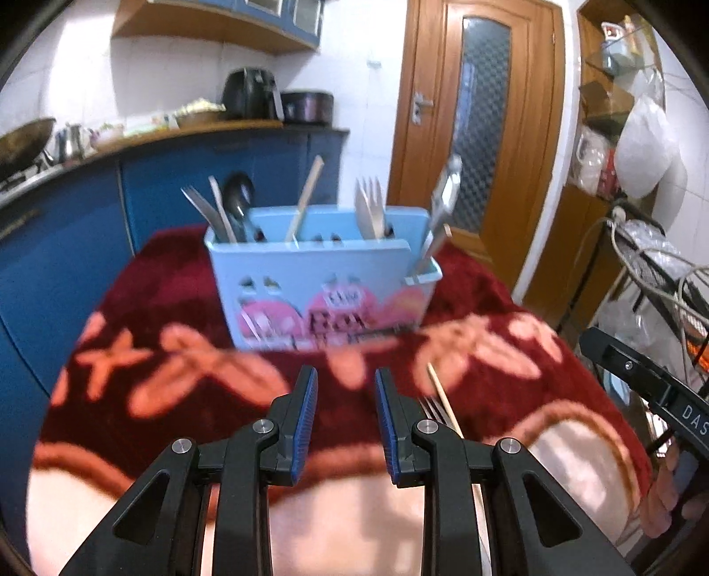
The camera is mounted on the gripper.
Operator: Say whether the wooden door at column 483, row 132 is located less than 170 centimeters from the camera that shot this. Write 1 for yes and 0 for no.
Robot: 1
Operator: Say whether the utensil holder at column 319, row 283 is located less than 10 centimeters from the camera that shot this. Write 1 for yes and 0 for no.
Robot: 0
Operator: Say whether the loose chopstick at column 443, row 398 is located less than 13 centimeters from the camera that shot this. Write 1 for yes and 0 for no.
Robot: 0
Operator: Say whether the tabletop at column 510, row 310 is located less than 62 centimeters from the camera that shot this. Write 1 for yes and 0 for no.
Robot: 1
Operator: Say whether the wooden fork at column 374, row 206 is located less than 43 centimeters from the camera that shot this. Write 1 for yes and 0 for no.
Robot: 1
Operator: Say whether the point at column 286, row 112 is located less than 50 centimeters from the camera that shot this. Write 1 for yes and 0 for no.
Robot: 0
